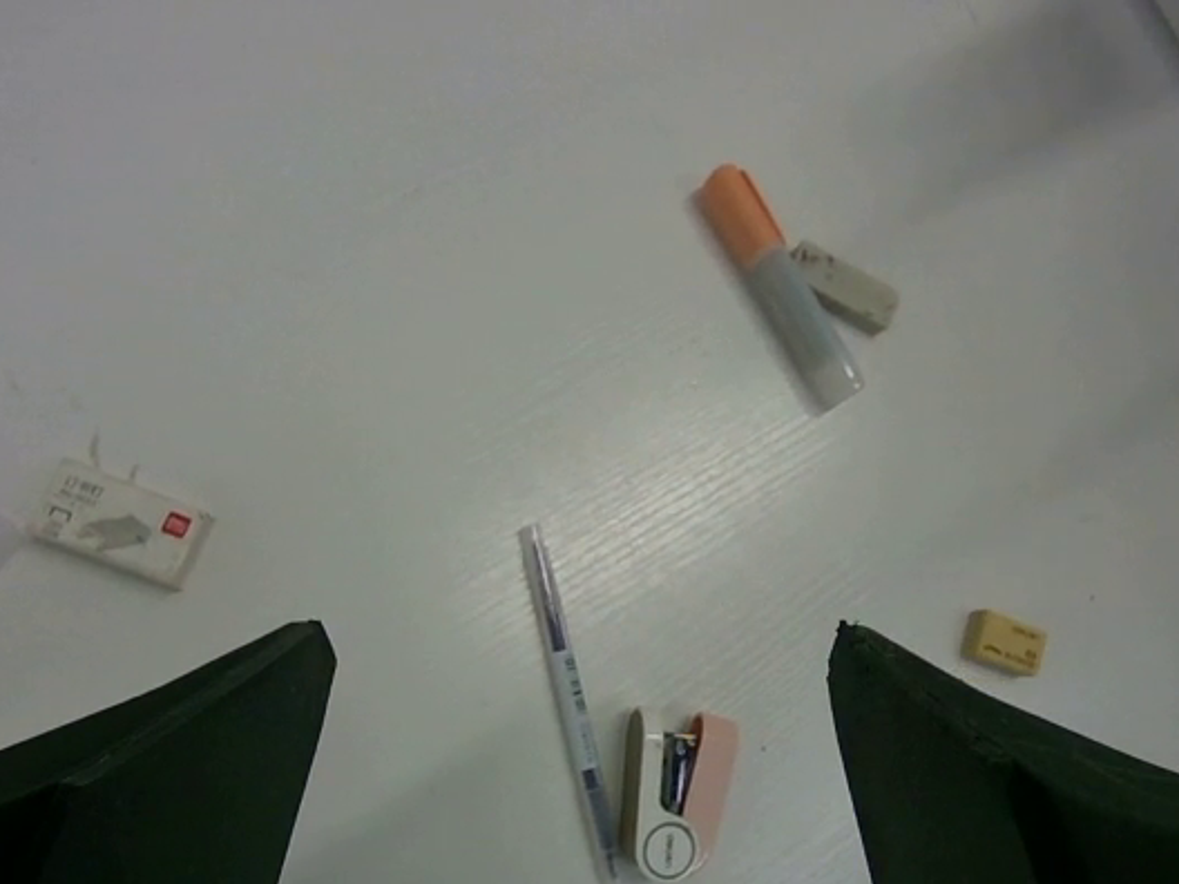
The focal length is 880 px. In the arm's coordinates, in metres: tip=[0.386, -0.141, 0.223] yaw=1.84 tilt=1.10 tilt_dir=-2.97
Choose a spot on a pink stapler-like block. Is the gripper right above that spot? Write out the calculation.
Pink stapler-like block: pixel (679, 800)
Where the gripper would land: (491, 696)
Offset right in the image ≈ 0.073 m
Offset up in the image ≈ -0.041 m
Image right, in the arm's axes = (cos(yaw), sin(yaw)) = (cos(1.84), sin(1.84)) = (-0.266, 0.964)
Image up, in the arm's axes = (-sin(yaw), cos(yaw)) = (-0.964, -0.266)
Move = offset right · image right + offset up · image up = 0.073 · (-0.266, 0.964) + (-0.041) · (-0.964, -0.266) = (0.020, 0.081) m
Goal = tip + move = (0.386, -0.141) + (0.020, 0.081) = (0.406, -0.060) m
Distance to move = √(0.020² + 0.081²) = 0.083 m
Lined up (within 0.02 m)? 0.083 ≥ 0.02, so no
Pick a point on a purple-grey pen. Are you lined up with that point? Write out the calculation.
Purple-grey pen: pixel (566, 693)
Where the gripper would land: (491, 696)
Offset right in the image ≈ 0.029 m
Offset up in the image ≈ 0.001 m
Image right, in the arm's axes = (cos(yaw), sin(yaw)) = (cos(1.84), sin(1.84)) = (-0.266, 0.964)
Image up, in the arm's axes = (-sin(yaw), cos(yaw)) = (-0.964, -0.266)
Move = offset right · image right + offset up · image up = 0.029 · (-0.266, 0.964) + 0.001 · (-0.964, -0.266) = (-0.009, 0.028) m
Goal = tip + move = (0.386, -0.141) + (-0.009, 0.028) = (0.377, -0.113) m
Distance to move = √((-0.009)² + 0.028²) = 0.029 m
Lined up (within 0.02 m)? 0.029 ≥ 0.02, so no
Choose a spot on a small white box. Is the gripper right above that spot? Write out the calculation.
Small white box: pixel (126, 519)
Where the gripper would land: (491, 696)
Offset right in the image ≈ -0.135 m
Offset up in the image ≈ 0.062 m
Image right, in the arm's axes = (cos(yaw), sin(yaw)) = (cos(1.84), sin(1.84)) = (-0.266, 0.964)
Image up, in the arm's axes = (-sin(yaw), cos(yaw)) = (-0.964, -0.266)
Move = offset right · image right + offset up · image up = -0.135 · (-0.266, 0.964) + 0.062 · (-0.964, -0.266) = (-0.024, -0.147) m
Goal = tip + move = (0.386, -0.141) + (-0.024, -0.147) = (0.362, -0.288) m
Distance to move = √((-0.024)² + (-0.147)²) = 0.149 m
Lined up (within 0.02 m)? 0.149 ≥ 0.02, so no
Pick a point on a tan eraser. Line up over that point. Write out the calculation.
Tan eraser: pixel (1008, 639)
Where the gripper would land: (491, 696)
Offset right in the image ≈ 0.231 m
Offset up in the image ≈ 0.024 m
Image right, in the arm's axes = (cos(yaw), sin(yaw)) = (cos(1.84), sin(1.84)) = (-0.266, 0.964)
Image up, in the arm's axes = (-sin(yaw), cos(yaw)) = (-0.964, -0.266)
Move = offset right · image right + offset up · image up = 0.231 · (-0.266, 0.964) + 0.024 · (-0.964, -0.266) = (-0.085, 0.216) m
Goal = tip + move = (0.386, -0.141) + (-0.085, 0.216) = (0.301, 0.075) m
Distance to move = √((-0.085)² + 0.216²) = 0.232 m
Lined up before the move (within 0.02 m)? 0.232 ≥ 0.02, so no
